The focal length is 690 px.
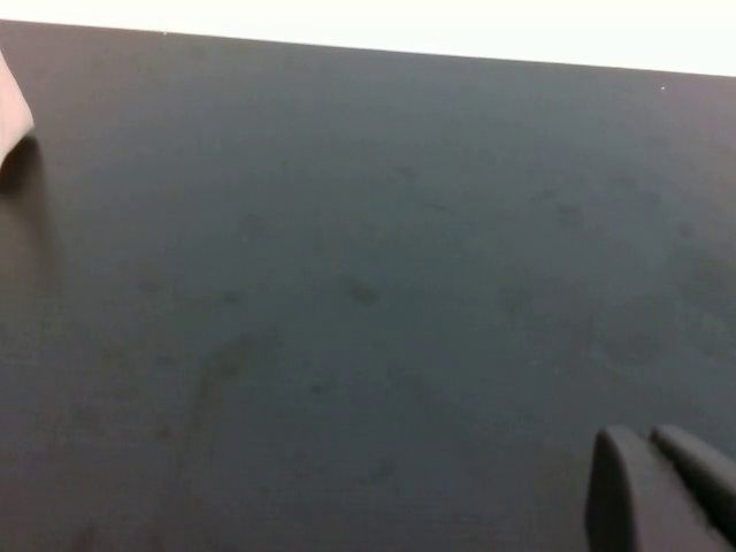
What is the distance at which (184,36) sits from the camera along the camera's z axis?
453mm

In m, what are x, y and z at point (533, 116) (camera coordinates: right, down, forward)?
(0.107, -0.103, 0.427)

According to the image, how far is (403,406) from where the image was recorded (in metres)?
0.249

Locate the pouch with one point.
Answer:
(12, 108)

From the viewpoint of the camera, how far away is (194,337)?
26.0 centimetres

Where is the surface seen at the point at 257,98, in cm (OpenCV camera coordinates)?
(-5.8, -10.7, 40.1)

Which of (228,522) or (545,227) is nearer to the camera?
(228,522)

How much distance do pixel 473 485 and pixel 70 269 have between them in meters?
0.176

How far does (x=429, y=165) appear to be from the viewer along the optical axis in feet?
1.219

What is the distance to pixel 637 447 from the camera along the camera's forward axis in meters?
0.104

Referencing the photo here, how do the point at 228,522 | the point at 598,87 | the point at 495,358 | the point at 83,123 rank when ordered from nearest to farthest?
the point at 228,522 < the point at 495,358 < the point at 83,123 < the point at 598,87

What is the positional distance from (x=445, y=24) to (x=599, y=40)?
11.6 cm

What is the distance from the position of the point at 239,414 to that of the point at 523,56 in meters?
0.377

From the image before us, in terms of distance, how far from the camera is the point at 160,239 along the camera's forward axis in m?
0.298

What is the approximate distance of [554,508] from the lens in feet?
0.747

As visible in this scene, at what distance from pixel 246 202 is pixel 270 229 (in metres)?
0.022

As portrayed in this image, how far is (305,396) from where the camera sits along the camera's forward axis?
0.809 ft

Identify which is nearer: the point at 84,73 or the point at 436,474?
the point at 436,474
